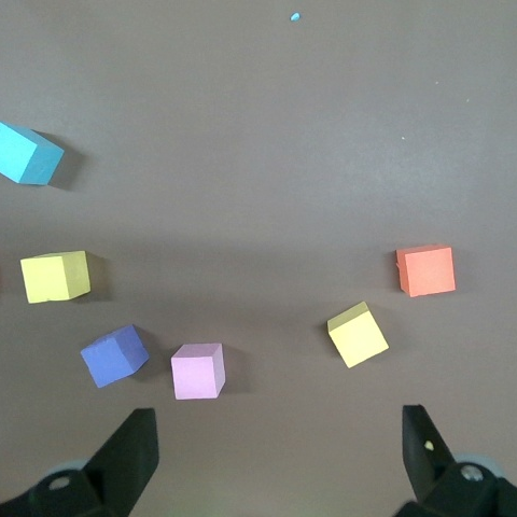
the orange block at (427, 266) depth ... 551 millimeters
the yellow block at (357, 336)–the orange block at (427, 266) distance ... 133 millimeters
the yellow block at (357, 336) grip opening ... 63 millimeters
